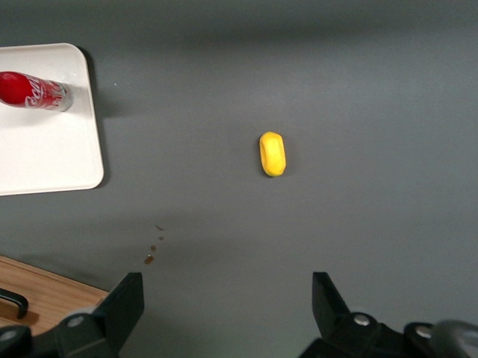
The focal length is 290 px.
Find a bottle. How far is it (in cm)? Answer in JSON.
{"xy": [22, 91], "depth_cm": 41.7}
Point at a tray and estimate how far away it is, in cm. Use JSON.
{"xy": [50, 152], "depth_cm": 54.9}
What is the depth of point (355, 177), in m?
0.571
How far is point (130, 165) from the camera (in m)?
0.558
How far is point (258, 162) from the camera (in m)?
0.561
